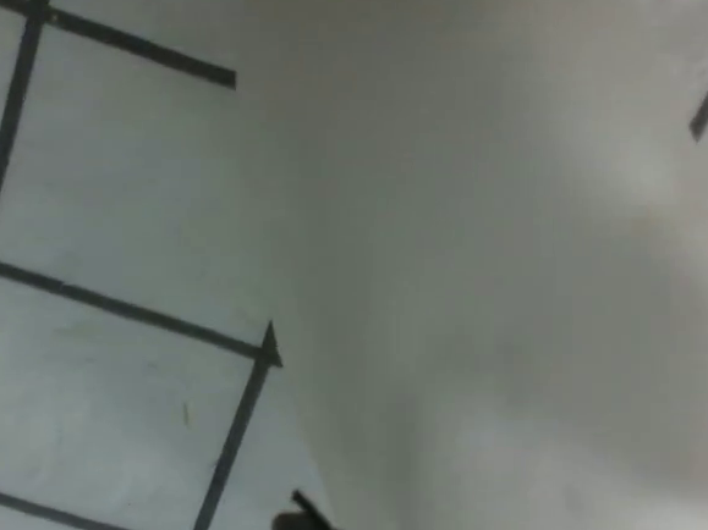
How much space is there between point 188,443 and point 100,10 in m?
0.070

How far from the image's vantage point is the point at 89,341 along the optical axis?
6.70 inches

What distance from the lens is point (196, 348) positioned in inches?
6.79

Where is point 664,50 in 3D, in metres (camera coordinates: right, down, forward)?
(0.043, -0.030, 0.165)

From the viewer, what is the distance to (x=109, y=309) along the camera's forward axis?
0.169 meters

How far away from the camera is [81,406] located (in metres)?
0.173

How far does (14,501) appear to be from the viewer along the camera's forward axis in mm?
177

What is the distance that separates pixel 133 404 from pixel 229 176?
4.1 centimetres

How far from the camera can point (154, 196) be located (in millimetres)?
165

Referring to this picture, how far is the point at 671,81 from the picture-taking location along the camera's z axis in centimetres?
16.4

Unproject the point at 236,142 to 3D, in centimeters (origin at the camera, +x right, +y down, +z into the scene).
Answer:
(-1.7, -1.8, 16.3)

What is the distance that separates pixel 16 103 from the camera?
6.24 inches

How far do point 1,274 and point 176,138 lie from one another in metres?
0.035

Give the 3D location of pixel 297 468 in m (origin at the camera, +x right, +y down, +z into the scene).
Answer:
(-0.009, 0.034, 0.181)

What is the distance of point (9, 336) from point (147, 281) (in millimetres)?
24

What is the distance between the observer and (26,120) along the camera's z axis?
0.159 m
